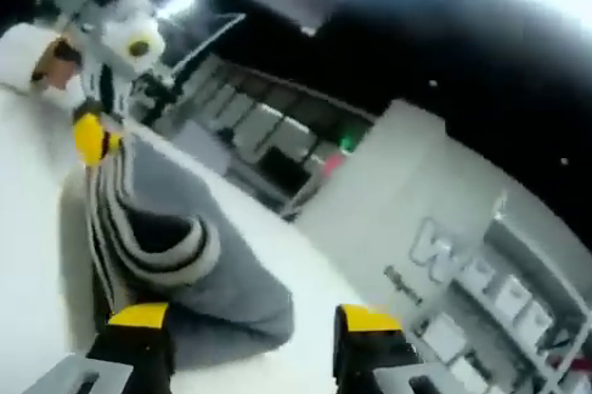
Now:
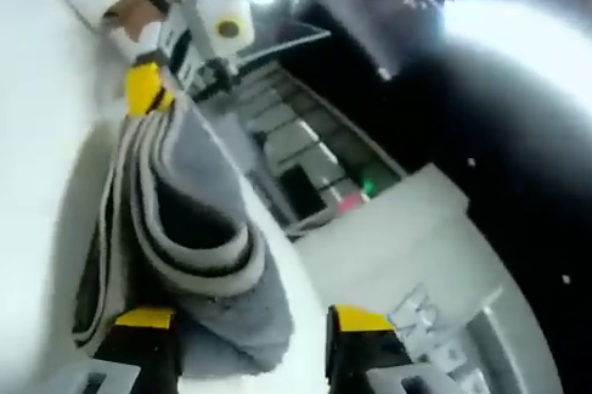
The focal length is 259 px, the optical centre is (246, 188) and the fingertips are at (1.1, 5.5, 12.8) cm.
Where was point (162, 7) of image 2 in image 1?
[75, 59]
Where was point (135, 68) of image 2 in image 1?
[76, 125]
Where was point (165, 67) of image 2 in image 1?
[101, 113]
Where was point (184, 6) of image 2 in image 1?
[94, 47]
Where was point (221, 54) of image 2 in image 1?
[145, 70]
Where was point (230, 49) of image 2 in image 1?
[148, 65]
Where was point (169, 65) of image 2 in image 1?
[103, 107]
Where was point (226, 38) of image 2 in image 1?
[141, 57]
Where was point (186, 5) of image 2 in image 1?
[96, 44]
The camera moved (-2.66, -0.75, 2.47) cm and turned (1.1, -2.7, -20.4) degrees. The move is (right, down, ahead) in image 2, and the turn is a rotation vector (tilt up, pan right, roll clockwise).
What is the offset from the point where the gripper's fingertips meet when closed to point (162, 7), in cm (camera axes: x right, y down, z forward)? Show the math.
Same point in image 1: (75, 59)
Lens distortion: too large to triangulate
Depth by eye ≈ 20.1 cm
Right of the camera ≈ -8.4 cm
Down from the camera ≈ -18.0 cm
From the fingertips = (right, down, depth) - fingertips = (-8.4, -18.0, 20.1) - (1.1, 5.5, 12.8) = (-9.5, -23.5, 7.3) cm
Would closing now pinch that exact spot? no
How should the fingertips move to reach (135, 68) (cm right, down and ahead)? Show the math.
Same point in image 1: (76, 125)
Lens distortion: too large to triangulate
Depth by eye ≈ 17.9 cm
Right of the camera ≈ -9.0 cm
Down from the camera ≈ -9.7 cm
From the fingertips = (right, down, depth) - fingertips = (-9.0, -9.7, 17.9) - (1.1, 5.5, 12.8) = (-10.1, -15.2, 5.1) cm
Would closing now pinch that exact spot? no
